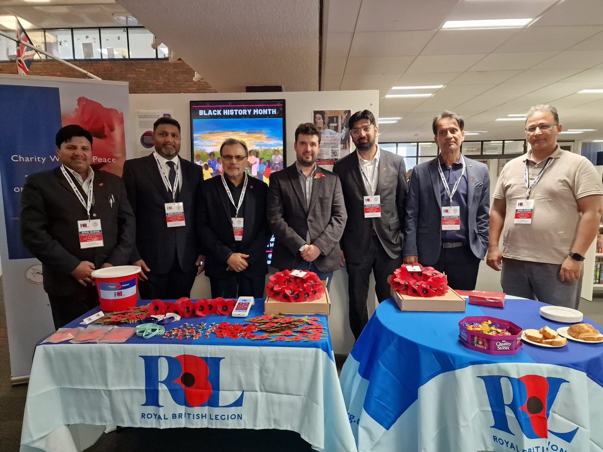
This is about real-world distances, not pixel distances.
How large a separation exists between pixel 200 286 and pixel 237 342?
1852 mm

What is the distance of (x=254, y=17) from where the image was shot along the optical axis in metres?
2.72

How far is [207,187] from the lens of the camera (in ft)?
8.27

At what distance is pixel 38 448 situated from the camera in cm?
147

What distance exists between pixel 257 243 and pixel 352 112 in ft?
4.73

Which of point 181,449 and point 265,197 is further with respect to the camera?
point 265,197

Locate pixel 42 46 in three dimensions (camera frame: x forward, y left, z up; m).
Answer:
(8.80, 6.45, 4.48)

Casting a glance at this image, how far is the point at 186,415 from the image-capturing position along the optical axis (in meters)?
1.51

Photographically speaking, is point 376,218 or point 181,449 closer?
point 181,449

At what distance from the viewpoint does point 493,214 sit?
2611mm

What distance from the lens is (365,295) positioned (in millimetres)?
2742

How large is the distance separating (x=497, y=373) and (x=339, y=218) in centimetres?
141

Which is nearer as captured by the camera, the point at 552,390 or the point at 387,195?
the point at 552,390

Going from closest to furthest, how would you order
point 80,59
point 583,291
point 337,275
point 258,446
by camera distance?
point 258,446
point 337,275
point 583,291
point 80,59

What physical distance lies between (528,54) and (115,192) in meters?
5.05

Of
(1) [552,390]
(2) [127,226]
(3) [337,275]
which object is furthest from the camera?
(3) [337,275]

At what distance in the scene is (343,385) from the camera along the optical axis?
1747 mm

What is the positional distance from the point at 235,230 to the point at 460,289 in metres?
1.60

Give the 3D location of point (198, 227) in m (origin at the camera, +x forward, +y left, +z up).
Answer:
(2.52, 0.74, -0.01)

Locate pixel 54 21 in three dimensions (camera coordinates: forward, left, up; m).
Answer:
(8.16, 5.71, 4.73)

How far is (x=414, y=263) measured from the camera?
7.69ft

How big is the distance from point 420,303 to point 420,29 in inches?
124

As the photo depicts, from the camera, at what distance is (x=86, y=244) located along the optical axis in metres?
2.20
